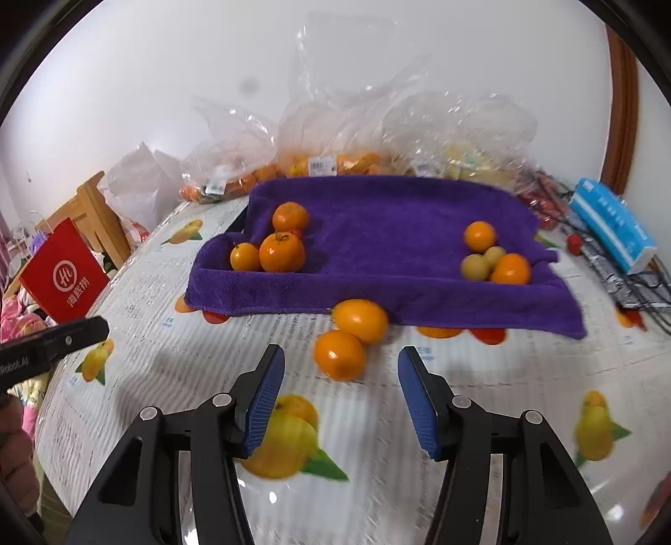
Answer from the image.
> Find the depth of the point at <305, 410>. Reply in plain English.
15.9 centimetres or so.
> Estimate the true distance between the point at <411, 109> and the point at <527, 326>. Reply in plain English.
Around 29.5 centimetres.
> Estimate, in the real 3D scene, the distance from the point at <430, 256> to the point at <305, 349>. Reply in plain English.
Estimated: 15.3 centimetres.
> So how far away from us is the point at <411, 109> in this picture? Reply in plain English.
It's about 27.7 centimetres away.
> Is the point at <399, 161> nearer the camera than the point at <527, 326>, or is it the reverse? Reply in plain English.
the point at <527, 326>
